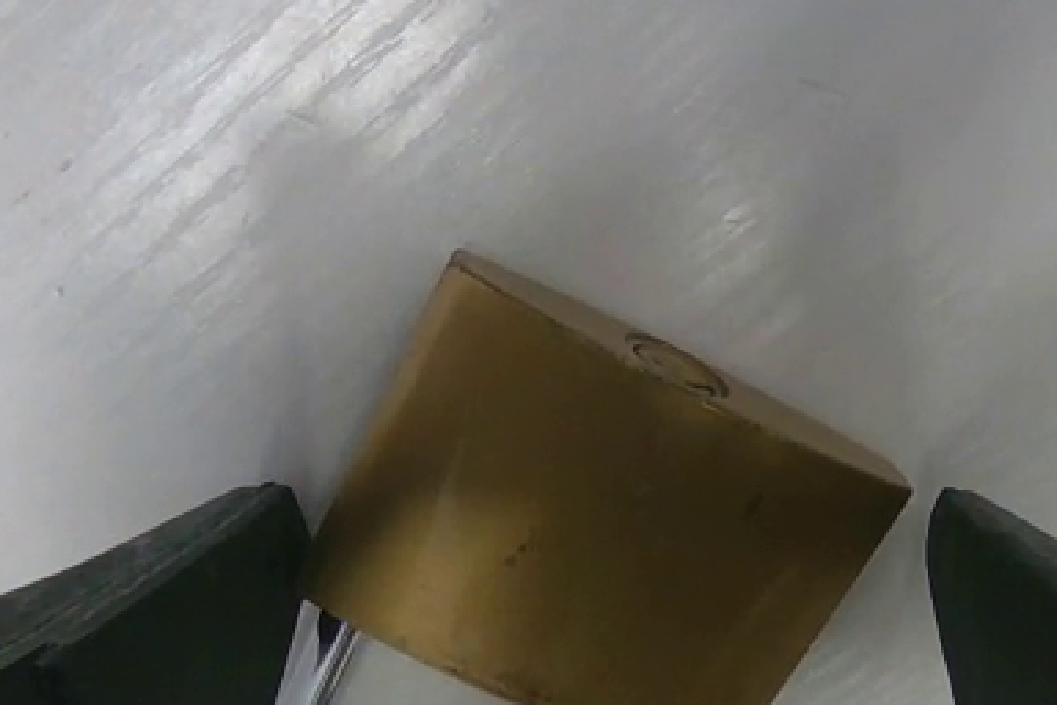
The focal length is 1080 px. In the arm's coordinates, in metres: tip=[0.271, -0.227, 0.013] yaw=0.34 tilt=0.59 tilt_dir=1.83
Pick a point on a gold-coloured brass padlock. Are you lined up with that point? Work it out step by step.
Gold-coloured brass padlock: at (606, 543)
Where the gripper would land: (611, 504)
Gap right in the image: about -0.001 m
Gap up in the image: about 0.001 m
Image right, in the arm's axes = (cos(yaw), sin(yaw)) = (cos(0.34), sin(0.34)) = (0.943, 0.333)
Image up, in the arm's axes = (-sin(yaw), cos(yaw)) = (-0.333, 0.943)
Move = gap right * image right + gap up * image up = -0.001 * (0.943, 0.333) + 0.001 * (-0.333, 0.943) = (-0.001, 0.001) m
Target = tip + move = (0.271, -0.227) + (-0.001, 0.001) = (0.270, -0.226) m
Distance to move = sqrt((-0.001)^2 + 0.001^2) = 0.001 m
Lined up (within 0.02 m)? 0.001 < 0.02, so yes
